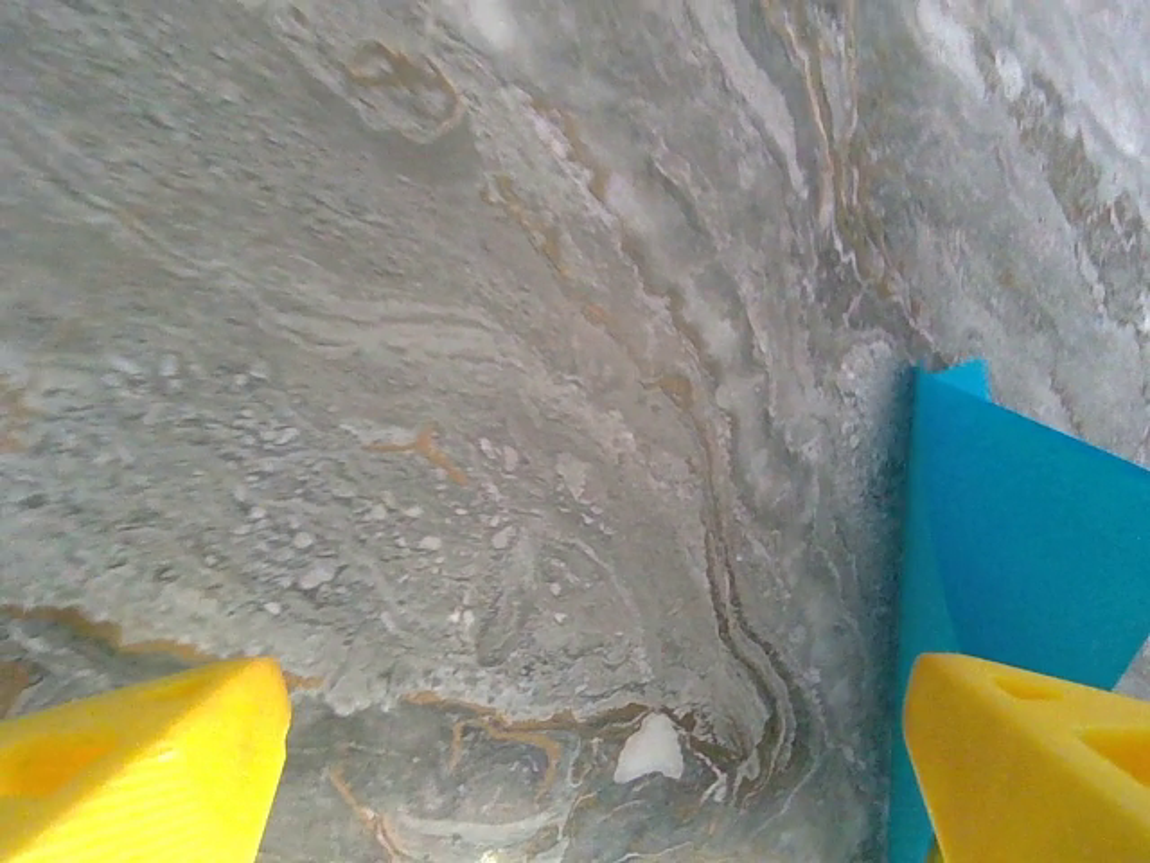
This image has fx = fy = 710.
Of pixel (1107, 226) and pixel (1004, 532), pixel (1107, 226) is lower.
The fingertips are 61 millimetres off the countertop.
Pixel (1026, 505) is 35 millimetres above the countertop.
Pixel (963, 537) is 19 millimetres above the countertop.
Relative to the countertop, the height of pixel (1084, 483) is 48 millimetres.
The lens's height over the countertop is 138 millimetres.
